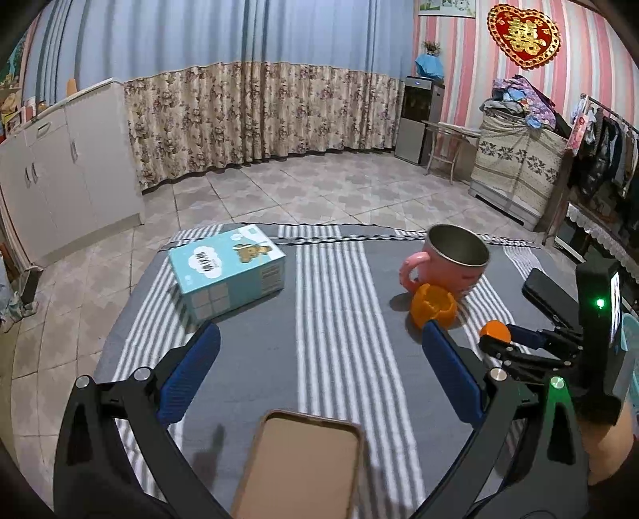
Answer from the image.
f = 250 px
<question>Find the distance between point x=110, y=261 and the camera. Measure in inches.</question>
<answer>~38 in</answer>
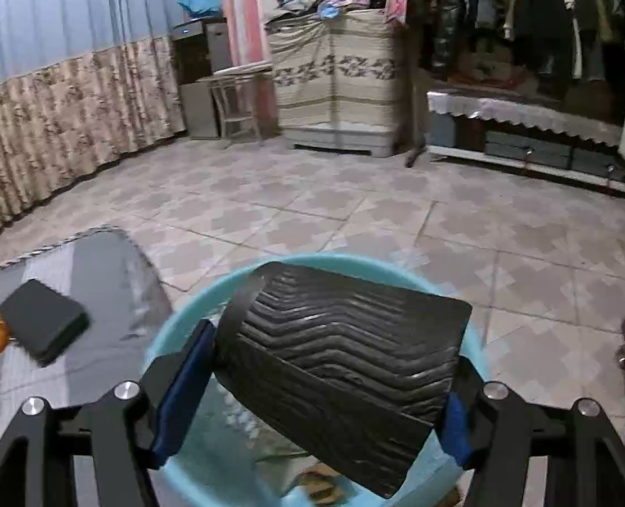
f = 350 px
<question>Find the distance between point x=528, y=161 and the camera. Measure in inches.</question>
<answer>~62 in</answer>
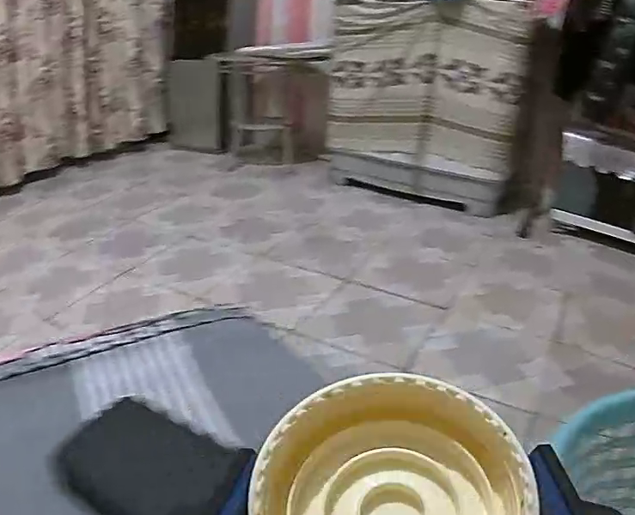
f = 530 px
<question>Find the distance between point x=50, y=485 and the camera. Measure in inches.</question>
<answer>~11 in</answer>
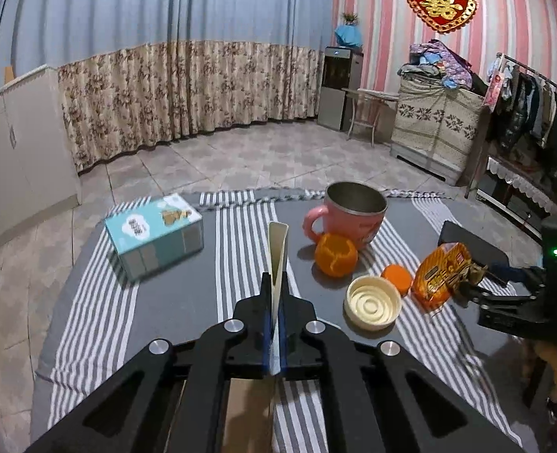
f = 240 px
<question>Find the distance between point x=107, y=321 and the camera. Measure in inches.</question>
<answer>~7 in</answer>
